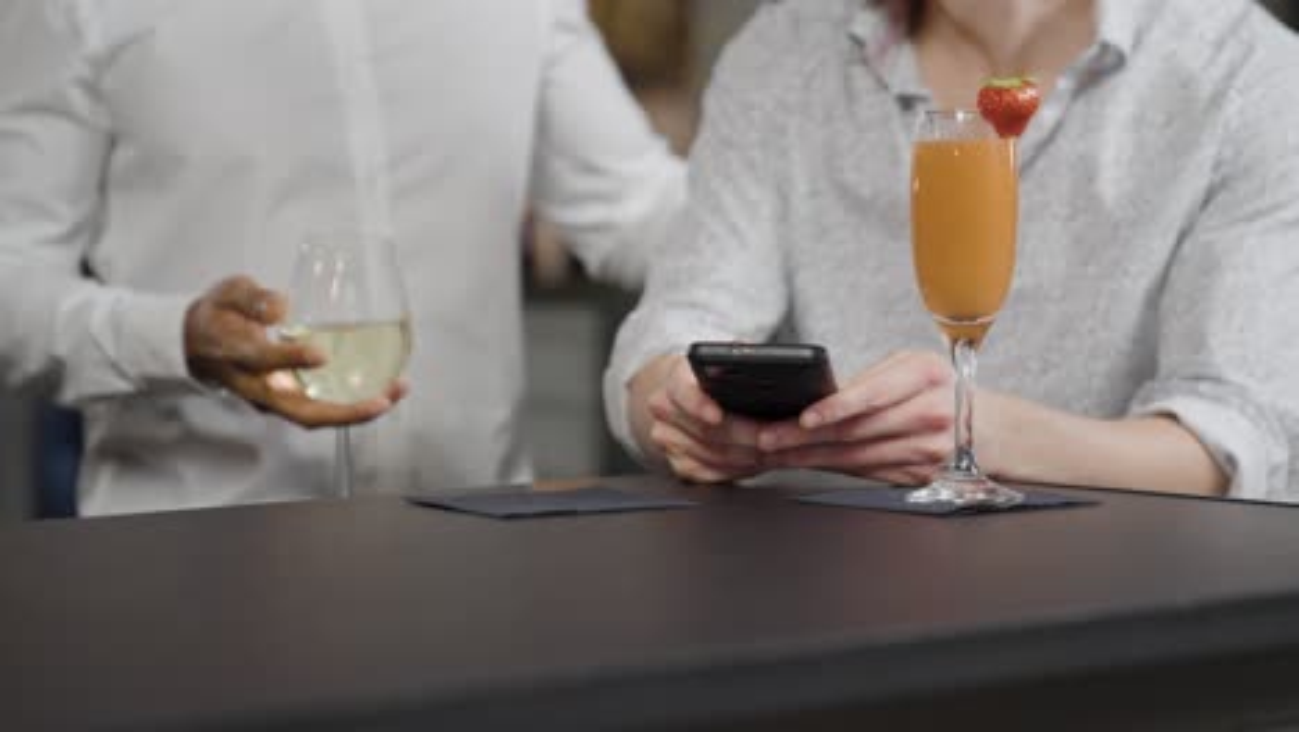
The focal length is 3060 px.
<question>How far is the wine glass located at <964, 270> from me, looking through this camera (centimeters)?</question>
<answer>It's roughly 164 cm from the lens.</answer>
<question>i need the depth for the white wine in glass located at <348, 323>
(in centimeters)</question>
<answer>Depth: 192 cm.</answer>
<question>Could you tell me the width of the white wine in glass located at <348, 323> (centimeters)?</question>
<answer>I'd estimate 8 cm.</answer>
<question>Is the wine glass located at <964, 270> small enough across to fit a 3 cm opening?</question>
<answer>Nope.</answer>
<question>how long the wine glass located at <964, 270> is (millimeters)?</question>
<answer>About 212 mm, I think.</answer>
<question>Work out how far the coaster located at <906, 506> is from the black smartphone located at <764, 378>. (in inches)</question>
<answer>~6 in</answer>
